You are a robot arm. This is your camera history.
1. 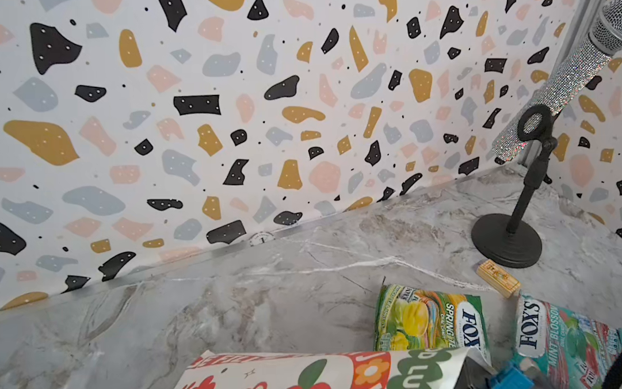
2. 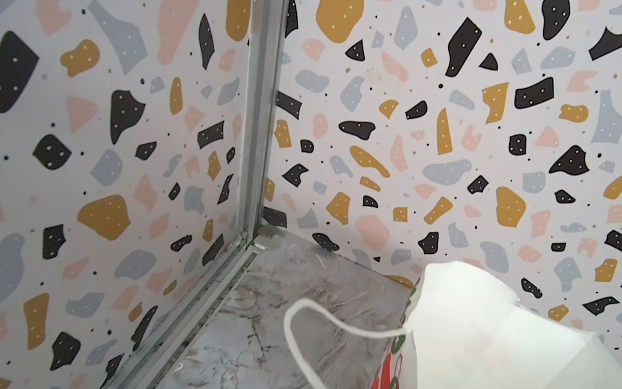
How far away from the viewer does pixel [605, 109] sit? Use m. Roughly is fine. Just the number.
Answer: 0.41
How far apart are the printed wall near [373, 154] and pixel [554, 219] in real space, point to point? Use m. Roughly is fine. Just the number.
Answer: 0.26
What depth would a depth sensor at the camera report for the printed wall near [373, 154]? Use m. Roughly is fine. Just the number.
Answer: 0.55
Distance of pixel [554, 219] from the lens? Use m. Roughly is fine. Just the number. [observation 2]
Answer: 0.49
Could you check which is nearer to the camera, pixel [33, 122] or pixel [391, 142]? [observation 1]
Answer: pixel [33, 122]
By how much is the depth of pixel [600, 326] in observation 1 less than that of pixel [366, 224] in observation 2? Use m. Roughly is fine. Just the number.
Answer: 0.16
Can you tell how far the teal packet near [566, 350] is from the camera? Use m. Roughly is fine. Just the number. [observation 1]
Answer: 0.41
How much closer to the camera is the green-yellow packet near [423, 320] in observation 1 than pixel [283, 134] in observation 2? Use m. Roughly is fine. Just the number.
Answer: 0.15
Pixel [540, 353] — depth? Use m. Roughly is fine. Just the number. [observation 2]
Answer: 0.26
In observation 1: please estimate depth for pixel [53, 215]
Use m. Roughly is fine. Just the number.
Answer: 0.50
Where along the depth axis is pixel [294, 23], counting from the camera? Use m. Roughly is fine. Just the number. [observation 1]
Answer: 0.50
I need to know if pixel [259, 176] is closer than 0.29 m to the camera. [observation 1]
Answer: nope
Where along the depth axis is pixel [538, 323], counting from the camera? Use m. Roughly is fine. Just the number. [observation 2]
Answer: 0.26
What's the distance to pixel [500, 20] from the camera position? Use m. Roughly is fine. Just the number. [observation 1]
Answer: 0.62
